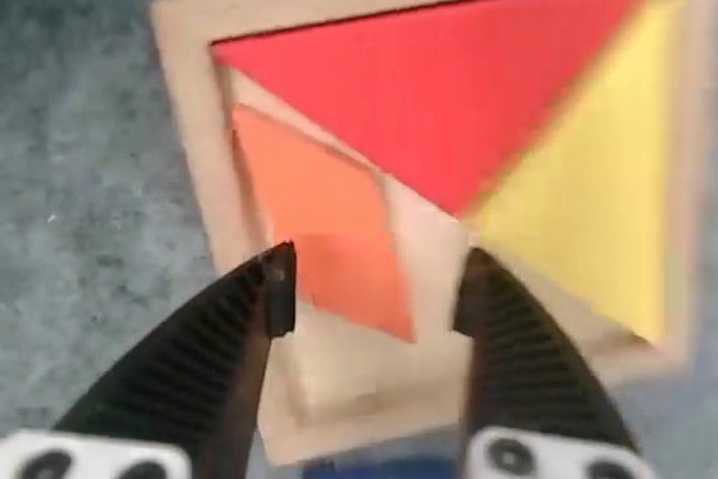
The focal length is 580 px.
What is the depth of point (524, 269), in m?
0.153
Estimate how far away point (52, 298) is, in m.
0.139
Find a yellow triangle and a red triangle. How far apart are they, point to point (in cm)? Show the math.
Yellow triangle: pixel (579, 211), depth ≈ 14.2 cm
Red triangle: pixel (438, 94), depth ≈ 12.7 cm
Offset across the image ≈ 4.6 cm
Depth offset = 14.2 − 12.7 = 1.5 cm
Straight-line distance = √(offset across the image² + depth offset²) = √(4.6² + 1.5²) = 4.8 cm
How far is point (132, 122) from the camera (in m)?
0.128
